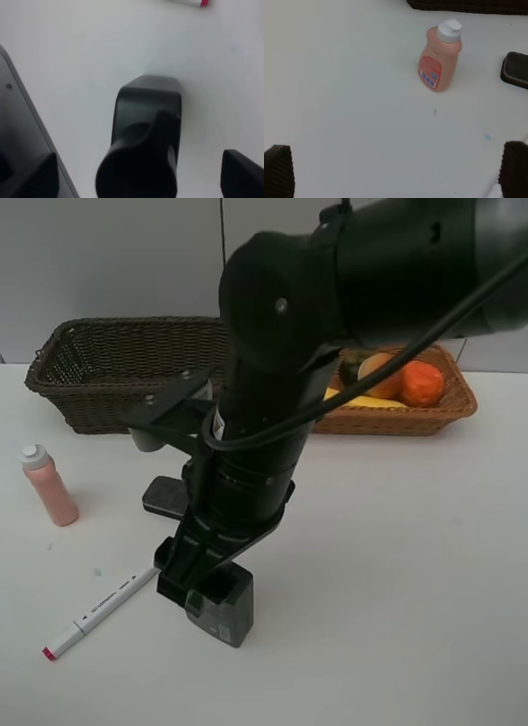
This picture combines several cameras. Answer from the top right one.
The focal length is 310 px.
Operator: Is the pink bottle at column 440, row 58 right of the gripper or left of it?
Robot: Right, judging by the image.
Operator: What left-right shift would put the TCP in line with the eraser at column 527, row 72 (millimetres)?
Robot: I'd say 192 mm right.
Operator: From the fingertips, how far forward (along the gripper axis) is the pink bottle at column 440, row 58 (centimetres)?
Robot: About 24.2 cm, forward only.
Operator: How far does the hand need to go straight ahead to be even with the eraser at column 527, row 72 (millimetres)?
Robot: 301 mm.
